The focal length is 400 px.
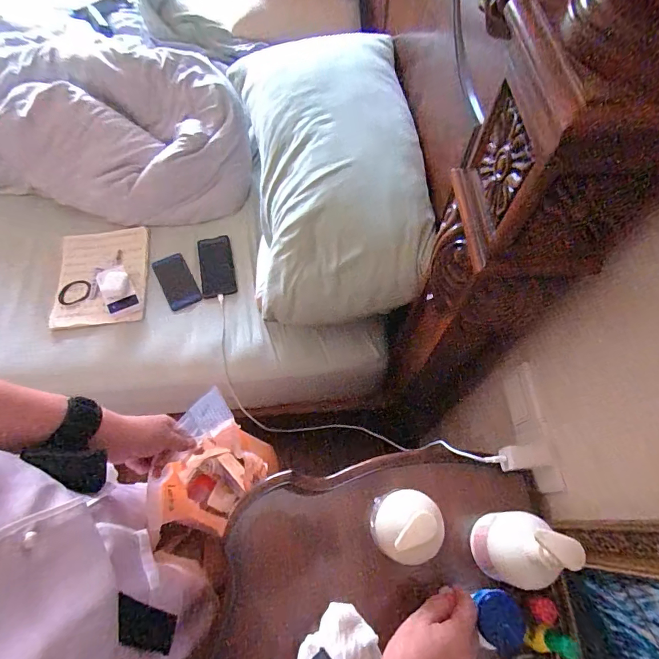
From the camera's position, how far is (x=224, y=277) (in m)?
0.950

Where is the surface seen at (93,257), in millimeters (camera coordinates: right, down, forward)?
(-516, -159, 899)

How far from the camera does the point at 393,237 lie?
64.3cm

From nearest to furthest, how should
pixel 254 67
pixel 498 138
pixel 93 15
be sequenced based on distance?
1. pixel 498 138
2. pixel 254 67
3. pixel 93 15

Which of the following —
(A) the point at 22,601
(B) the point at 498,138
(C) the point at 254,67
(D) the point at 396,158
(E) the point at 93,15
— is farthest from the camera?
(E) the point at 93,15

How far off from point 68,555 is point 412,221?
0.571 meters

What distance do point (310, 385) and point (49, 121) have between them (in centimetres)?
78.2

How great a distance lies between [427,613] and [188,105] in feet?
3.395

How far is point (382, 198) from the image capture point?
0.649m

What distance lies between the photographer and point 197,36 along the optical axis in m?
1.111

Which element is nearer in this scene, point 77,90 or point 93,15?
point 77,90

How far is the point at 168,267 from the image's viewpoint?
34.88 inches

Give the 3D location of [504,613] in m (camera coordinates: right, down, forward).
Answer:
(0.188, 0.304, 0.418)

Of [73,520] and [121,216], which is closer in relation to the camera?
[73,520]

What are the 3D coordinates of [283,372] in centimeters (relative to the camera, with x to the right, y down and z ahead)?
(-9.0, 8.8, 80.8)

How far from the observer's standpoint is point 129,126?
903mm

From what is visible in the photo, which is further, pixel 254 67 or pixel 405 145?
pixel 254 67

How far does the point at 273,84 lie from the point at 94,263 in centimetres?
53.7

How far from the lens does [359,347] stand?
78.8cm

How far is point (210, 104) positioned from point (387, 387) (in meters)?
0.757

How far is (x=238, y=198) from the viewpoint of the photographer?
3.181ft

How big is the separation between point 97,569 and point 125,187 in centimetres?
83.7

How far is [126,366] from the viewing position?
817 millimetres
